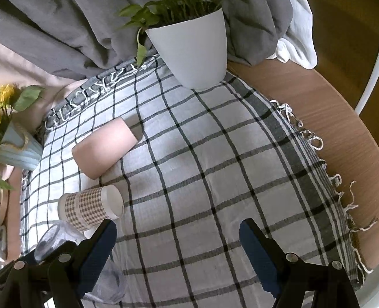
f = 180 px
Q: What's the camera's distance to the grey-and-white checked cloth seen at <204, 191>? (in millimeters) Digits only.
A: 243
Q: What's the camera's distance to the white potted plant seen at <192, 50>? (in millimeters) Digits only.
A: 261
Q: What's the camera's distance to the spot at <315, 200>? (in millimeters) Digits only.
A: 193
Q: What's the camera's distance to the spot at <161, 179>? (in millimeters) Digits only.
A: 271
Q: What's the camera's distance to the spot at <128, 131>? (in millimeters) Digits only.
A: 282
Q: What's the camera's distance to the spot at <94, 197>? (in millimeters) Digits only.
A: 222
